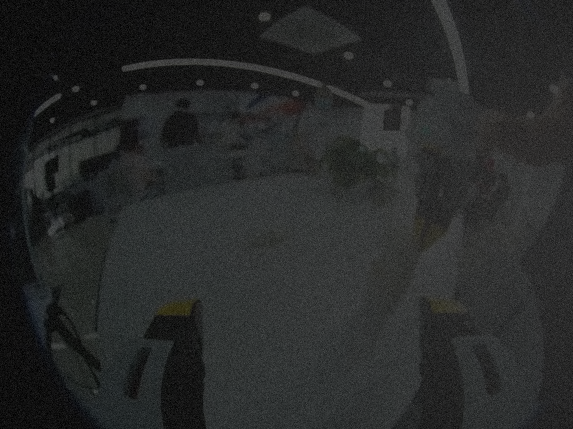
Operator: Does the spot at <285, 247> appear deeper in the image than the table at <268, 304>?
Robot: yes
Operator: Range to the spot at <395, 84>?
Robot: about 347.3 cm
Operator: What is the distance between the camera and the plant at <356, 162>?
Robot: about 78.2 cm
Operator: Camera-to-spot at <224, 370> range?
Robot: about 18.3 cm
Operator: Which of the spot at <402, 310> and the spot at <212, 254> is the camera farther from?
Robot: the spot at <212, 254>
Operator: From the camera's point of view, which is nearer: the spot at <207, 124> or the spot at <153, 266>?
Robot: the spot at <153, 266>
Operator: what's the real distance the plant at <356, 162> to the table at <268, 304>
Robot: about 67.7 cm
